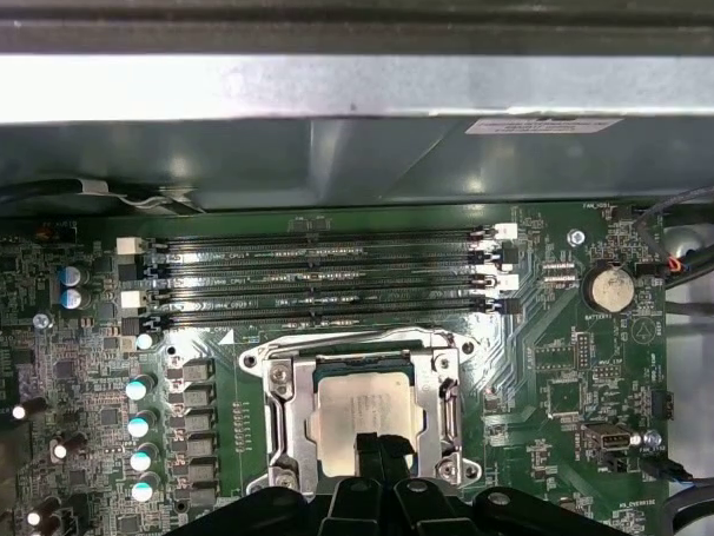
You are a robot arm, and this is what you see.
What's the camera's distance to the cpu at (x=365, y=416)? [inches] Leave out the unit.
7.6

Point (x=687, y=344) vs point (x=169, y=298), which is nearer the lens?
point (x=169, y=298)

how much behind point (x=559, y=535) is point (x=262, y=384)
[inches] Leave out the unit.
4.1

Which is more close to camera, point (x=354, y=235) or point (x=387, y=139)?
point (x=387, y=139)

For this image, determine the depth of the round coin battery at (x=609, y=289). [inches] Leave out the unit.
8.2

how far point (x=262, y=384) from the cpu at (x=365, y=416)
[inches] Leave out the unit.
1.8

